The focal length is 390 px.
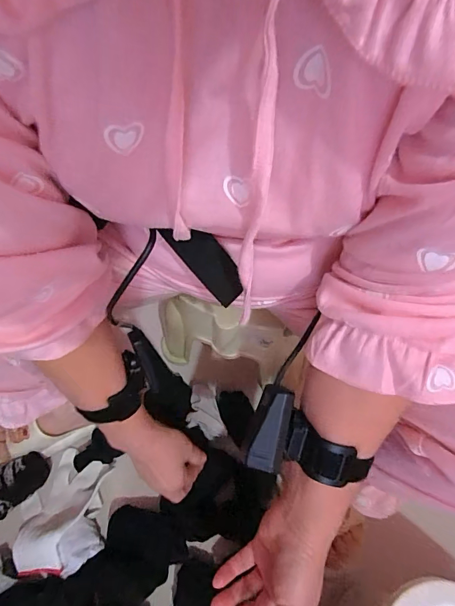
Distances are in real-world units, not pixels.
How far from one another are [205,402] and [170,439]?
0.530 ft

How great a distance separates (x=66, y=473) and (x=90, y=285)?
44.9cm

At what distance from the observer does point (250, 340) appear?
1.810ft

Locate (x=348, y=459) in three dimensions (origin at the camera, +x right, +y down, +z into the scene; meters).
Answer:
(0.095, 0.123, 0.303)

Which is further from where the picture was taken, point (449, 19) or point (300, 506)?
point (300, 506)

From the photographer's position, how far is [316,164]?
0.207 meters

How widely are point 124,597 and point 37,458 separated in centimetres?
23.7

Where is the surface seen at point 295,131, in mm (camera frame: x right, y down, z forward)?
(34, -85, 201)

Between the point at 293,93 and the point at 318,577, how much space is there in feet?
1.174

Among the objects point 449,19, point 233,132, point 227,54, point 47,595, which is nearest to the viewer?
point 449,19

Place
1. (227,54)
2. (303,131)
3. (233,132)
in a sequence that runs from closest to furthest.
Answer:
(227,54) < (303,131) < (233,132)

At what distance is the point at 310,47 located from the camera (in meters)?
0.172

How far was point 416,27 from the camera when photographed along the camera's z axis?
0.418 feet

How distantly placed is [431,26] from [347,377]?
217mm

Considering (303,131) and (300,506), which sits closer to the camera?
(303,131)

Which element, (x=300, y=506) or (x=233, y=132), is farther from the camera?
(x=300, y=506)

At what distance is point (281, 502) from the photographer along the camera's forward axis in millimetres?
343

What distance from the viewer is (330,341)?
0.980 feet

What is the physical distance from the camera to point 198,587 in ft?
1.746

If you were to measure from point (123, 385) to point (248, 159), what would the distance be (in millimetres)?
257

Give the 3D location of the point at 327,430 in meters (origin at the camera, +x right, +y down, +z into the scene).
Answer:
(0.079, 0.101, 0.309)

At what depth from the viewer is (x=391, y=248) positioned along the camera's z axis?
0.232 m

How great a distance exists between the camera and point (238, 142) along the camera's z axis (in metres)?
0.221
